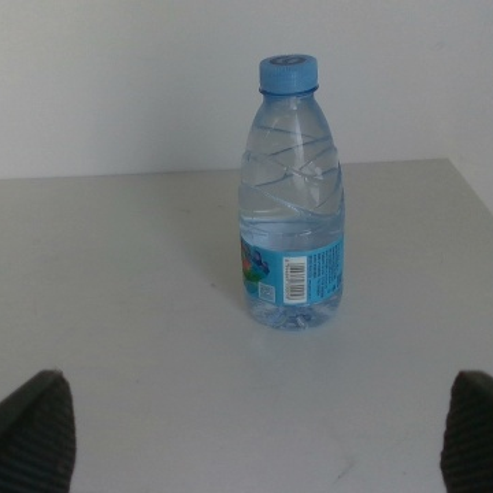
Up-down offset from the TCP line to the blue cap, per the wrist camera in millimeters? up by 41
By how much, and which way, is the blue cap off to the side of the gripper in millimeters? right by 24
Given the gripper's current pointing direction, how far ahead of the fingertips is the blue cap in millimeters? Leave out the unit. 232
